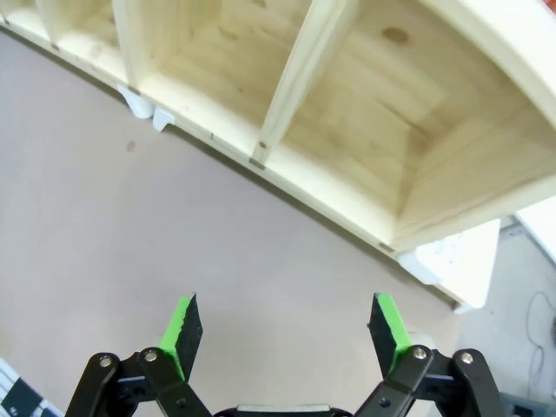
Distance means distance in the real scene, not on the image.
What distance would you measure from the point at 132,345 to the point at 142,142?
0.879 feet

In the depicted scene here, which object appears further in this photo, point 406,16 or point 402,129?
point 402,129

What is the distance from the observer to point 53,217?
34.1 cm

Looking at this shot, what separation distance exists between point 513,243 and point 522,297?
386 millimetres

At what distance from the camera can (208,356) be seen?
0.348 metres

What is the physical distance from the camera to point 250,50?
15.69 inches

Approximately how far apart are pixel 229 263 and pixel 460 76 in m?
0.366

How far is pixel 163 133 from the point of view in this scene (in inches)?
16.18

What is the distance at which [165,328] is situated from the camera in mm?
345

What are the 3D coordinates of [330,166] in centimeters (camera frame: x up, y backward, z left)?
(6.0, -37.8, -6.4)

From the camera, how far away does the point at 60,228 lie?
1.118 ft

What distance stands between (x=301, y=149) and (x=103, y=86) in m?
0.324

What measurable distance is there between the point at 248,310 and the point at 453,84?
379 millimetres

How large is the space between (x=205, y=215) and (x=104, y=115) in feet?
0.714

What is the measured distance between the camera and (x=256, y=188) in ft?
1.386

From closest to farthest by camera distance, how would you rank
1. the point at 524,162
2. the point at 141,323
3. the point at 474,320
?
the point at 524,162, the point at 141,323, the point at 474,320

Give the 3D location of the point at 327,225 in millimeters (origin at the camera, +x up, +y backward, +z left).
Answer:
(-14, -433, -67)

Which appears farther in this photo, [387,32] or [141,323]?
[141,323]

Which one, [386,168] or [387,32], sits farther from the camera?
[386,168]

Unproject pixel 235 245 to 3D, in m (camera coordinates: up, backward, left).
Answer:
(-0.038, -0.395, 0.054)

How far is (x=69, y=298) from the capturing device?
0.321 meters

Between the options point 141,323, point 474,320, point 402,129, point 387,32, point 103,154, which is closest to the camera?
point 387,32

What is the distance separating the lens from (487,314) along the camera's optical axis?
5.013ft
